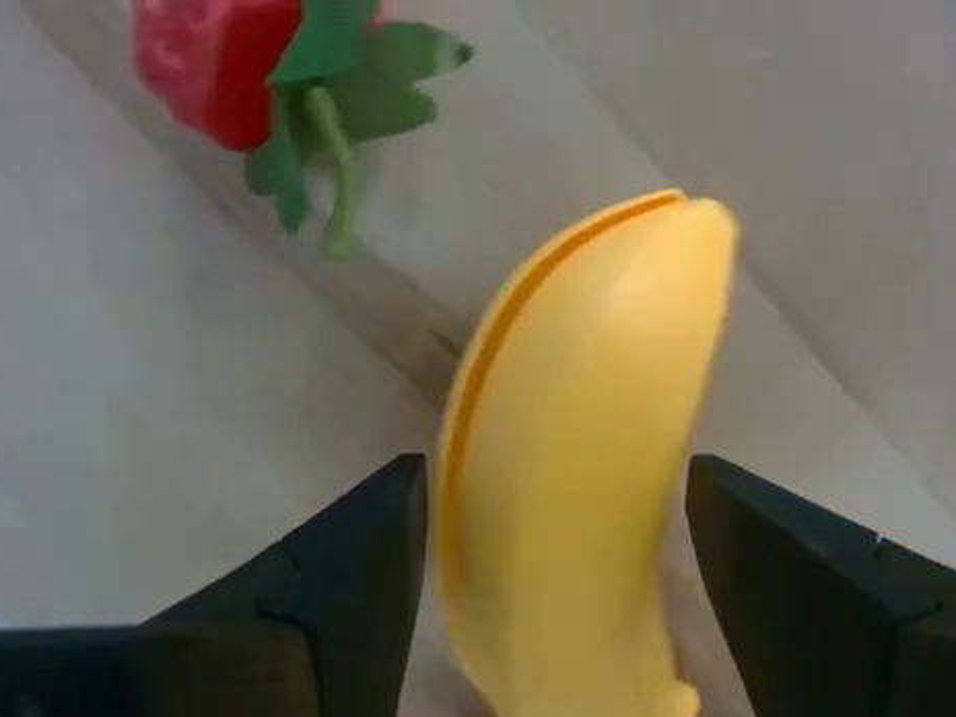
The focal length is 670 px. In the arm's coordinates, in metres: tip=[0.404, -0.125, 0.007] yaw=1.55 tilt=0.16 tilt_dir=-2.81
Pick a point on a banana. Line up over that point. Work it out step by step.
Banana: pixel (565, 485)
Going straight down, the gripper lands at: (577, 482)
Gap right in the picture ≈ -0.003 m
Gap up in the picture ≈ 0.005 m
Picture right, in the arm's axes = (cos(yaw), sin(yaw)) = (cos(1.55), sin(1.55)) = (0.021, 1.000)
Picture up, in the arm's axes = (-sin(yaw), cos(yaw)) = (-1.000, 0.021)
Move = gap right × picture right + gap up × picture up = -0.003 × (0.021, 1.000) + 0.005 × (-1.000, 0.021) = (-0.005, -0.003) m
Target = tip + move = (0.404, -0.125) + (-0.005, -0.003) = (0.399, -0.128) m
Distance to move = √((-0.005)² + (-0.003)²) = 0.006 m
Lined up already (within 0.02 m)? 0.006 < 0.02, so yes
